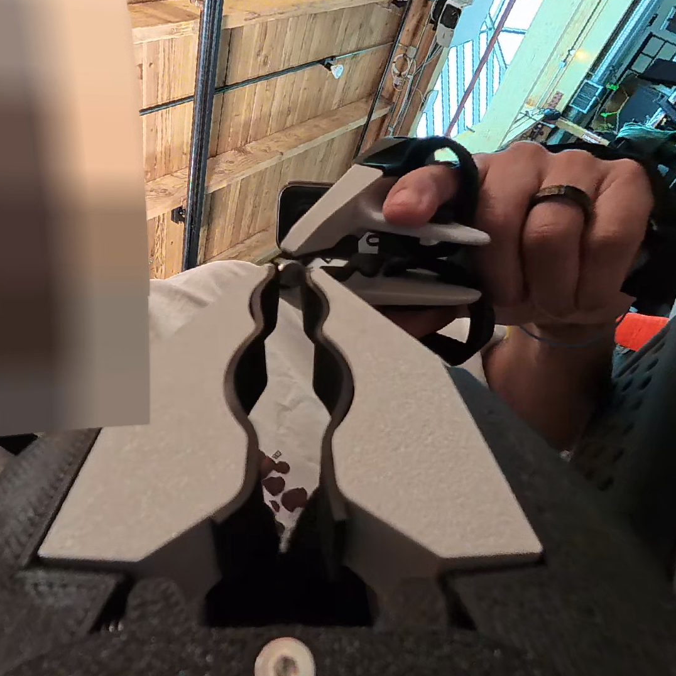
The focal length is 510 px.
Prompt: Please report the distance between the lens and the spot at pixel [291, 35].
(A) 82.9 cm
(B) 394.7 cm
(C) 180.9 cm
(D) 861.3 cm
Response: (B)

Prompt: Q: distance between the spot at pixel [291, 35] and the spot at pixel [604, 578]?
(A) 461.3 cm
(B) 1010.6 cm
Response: (A)

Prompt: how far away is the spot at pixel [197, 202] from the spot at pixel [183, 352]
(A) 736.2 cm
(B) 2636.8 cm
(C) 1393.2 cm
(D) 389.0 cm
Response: (D)

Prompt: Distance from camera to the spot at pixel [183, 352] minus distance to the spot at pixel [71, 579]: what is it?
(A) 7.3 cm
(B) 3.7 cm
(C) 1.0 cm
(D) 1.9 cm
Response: (B)

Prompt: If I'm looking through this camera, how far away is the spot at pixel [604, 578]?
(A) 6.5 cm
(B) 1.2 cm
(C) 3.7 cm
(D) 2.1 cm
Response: (A)

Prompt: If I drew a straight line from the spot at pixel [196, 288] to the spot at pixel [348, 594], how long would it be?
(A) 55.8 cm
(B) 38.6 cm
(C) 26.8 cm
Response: (C)

